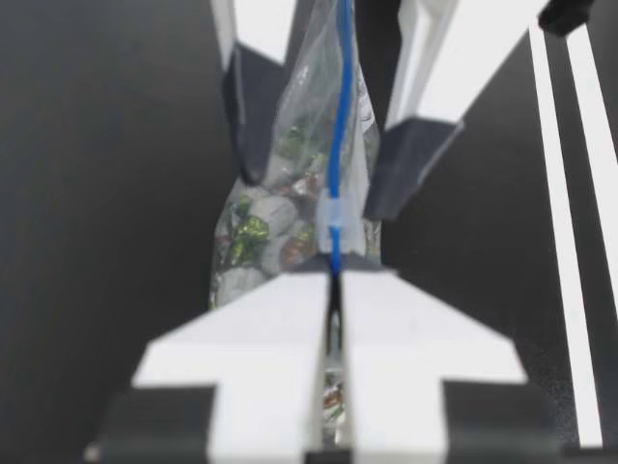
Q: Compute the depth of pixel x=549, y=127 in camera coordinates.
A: 39.3 cm
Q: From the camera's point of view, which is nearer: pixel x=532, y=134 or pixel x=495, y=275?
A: pixel x=495, y=275
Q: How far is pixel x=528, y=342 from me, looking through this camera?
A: 29.8 cm
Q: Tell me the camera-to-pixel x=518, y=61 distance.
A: 42.9 cm
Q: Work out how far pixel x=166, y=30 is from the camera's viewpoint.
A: 41.0 cm
